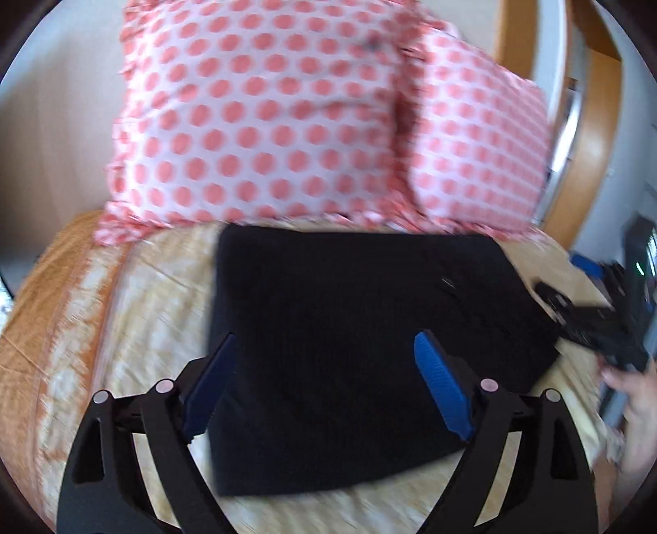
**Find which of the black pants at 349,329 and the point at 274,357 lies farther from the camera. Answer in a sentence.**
Of the black pants at 349,329 and the point at 274,357, the one sitting further away is the black pants at 349,329.

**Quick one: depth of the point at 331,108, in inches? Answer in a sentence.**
The distance between the lens and the point at 331,108 is 11.3 in.

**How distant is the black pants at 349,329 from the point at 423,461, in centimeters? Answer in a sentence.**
The 3D distance between the point at 423,461 and the black pants at 349,329 comes to 12.3 cm.

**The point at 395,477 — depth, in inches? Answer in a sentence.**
The range from the camera to the point at 395,477 is 5.0 in.

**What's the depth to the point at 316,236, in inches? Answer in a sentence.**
The camera sees the point at 316,236 at a depth of 10.4 in.

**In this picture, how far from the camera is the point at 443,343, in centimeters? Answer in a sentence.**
The depth of the point at 443,343 is 19.3 cm.

